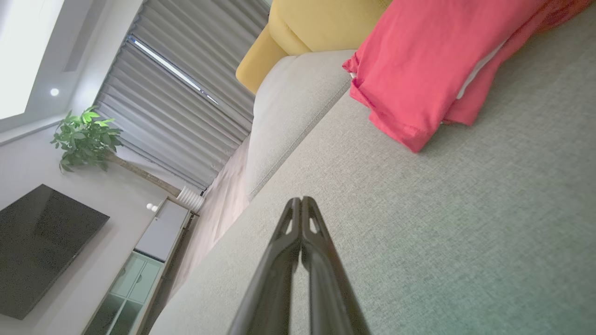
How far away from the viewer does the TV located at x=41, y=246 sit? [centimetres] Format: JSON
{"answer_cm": 183.8}
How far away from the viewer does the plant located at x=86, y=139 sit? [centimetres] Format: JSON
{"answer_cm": 261.1}
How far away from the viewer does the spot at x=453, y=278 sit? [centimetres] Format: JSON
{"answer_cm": 12.9}
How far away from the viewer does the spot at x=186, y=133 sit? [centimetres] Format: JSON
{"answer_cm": 359.8}
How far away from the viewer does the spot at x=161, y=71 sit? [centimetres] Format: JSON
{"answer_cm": 314.5}
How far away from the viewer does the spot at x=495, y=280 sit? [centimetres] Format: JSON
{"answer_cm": 11.5}
